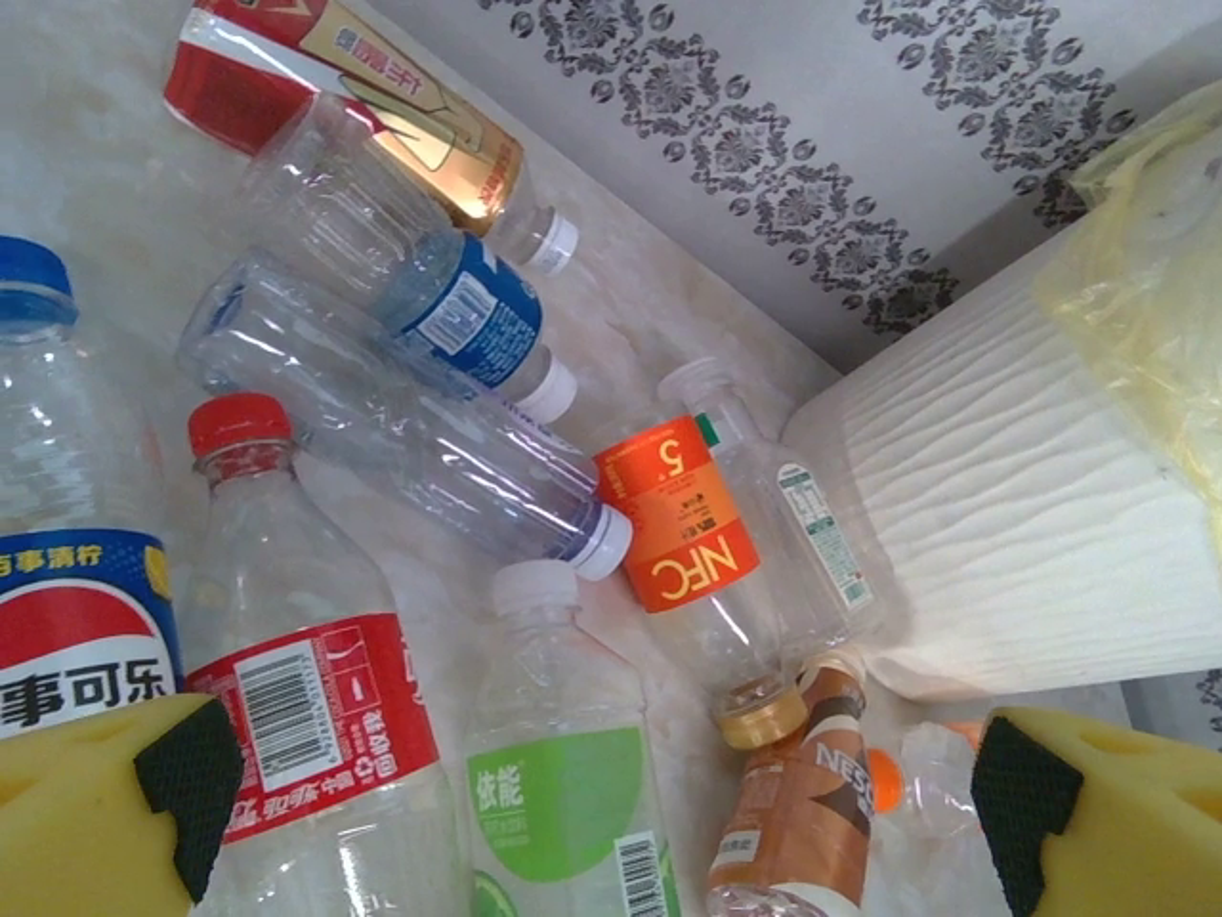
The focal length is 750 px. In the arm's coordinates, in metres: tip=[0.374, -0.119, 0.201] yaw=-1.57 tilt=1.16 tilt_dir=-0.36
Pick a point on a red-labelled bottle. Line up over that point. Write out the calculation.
Red-labelled bottle: at (316, 717)
Spot straight below the gripper: (250, 837)
Gap right in the picture ≈ 0.006 m
Gap up in the picture ≈ 0.028 m
Picture right, in the arm's axes = (cos(yaw), sin(yaw)) = (cos(-1.57), sin(-1.57)) = (0.001, -1.000)
Picture up, in the arm's axes = (-sin(yaw), cos(yaw)) = (1.000, 0.001)
Move = gap right × picture right + gap up × picture up = 0.006 × (0.001, -1.000) + 0.028 × (1.000, 0.001) = (0.028, -0.006) m
Target = tip + move = (0.374, -0.119) + (0.028, -0.006) = (0.402, -0.125) m
Length of the move = √(0.028² + (-0.006)²) = 0.029 m
Already lined up (within 0.02 m)? 0.029 ≥ 0.02, so no
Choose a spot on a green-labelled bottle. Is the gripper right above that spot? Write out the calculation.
Green-labelled bottle: at (564, 803)
Spot straight below the gripper: (250, 837)
Gap right in the picture ≈ 0.090 m
Gap up in the picture ≈ 0.017 m
Picture right, in the arm's axes = (cos(yaw), sin(yaw)) = (cos(-1.57), sin(-1.57)) = (0.001, -1.000)
Picture up, in the arm's axes = (-sin(yaw), cos(yaw)) = (1.000, 0.001)
Move = gap right × picture right + gap up × picture up = 0.090 × (0.001, -1.000) + 0.017 × (1.000, 0.001) = (0.017, -0.090) m
Target = tip + move = (0.374, -0.119) + (0.017, -0.090) = (0.391, -0.209) m
Length of the move = √(0.017² + (-0.090)²) = 0.092 m
Lined up (within 0.02 m)? 0.092 ≥ 0.02, so no
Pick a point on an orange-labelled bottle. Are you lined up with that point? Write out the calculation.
Orange-labelled bottle: at (678, 516)
Spot straight below the gripper: (250, 837)
Gap right in the picture ≈ 0.143 m
Gap up in the picture ≈ 0.136 m
Picture right, in the arm's axes = (cos(yaw), sin(yaw)) = (cos(-1.57), sin(-1.57)) = (0.001, -1.000)
Picture up, in the arm's axes = (-sin(yaw), cos(yaw)) = (1.000, 0.001)
Move = gap right × picture right + gap up × picture up = 0.143 × (0.001, -1.000) + 0.136 × (1.000, 0.001) = (0.136, -0.143) m
Target = tip + move = (0.374, -0.119) + (0.136, -0.143) = (0.510, -0.262) m
Length of the move = √(0.136² + (-0.143)²) = 0.197 m
Lined up (within 0.02 m)? 0.197 ≥ 0.02, so no
